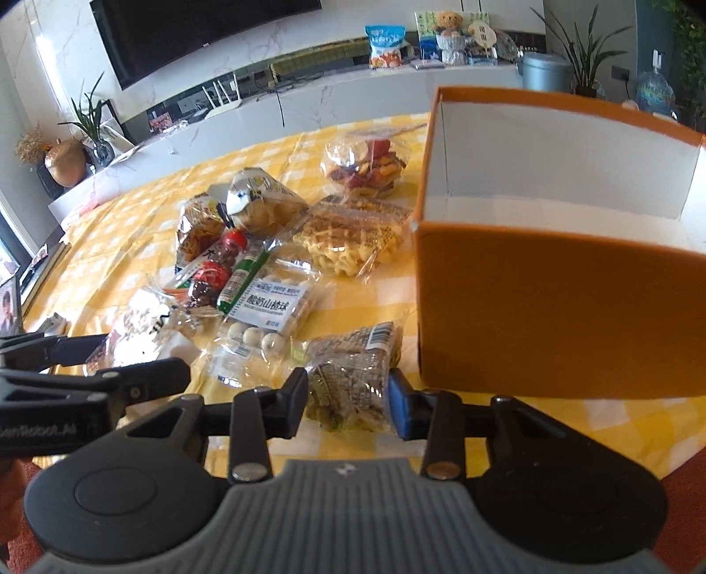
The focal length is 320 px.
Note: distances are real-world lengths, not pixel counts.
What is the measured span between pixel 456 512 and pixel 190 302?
272 mm

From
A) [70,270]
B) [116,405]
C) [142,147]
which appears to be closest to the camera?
[116,405]

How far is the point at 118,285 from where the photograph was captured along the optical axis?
34.9 centimetres

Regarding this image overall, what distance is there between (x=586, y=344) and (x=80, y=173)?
2644 mm

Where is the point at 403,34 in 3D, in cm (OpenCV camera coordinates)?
(27.5, -130.7, 123.7)

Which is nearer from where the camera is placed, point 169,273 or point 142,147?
point 169,273

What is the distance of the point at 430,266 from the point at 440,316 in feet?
0.10

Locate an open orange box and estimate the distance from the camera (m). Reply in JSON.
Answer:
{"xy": [551, 309], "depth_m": 0.116}

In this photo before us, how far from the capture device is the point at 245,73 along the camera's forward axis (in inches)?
55.90

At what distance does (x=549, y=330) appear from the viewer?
0.12 metres

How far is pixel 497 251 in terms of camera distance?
0.10m

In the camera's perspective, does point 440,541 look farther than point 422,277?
No

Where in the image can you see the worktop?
(476,459)

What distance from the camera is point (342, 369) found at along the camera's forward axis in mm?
134

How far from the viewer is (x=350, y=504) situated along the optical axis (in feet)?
0.16

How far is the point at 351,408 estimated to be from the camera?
0.13 metres

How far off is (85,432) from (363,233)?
0.751 feet

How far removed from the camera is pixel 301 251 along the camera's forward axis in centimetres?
27.9

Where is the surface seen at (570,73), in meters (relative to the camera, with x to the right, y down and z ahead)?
(0.977, -0.991, 0.944)
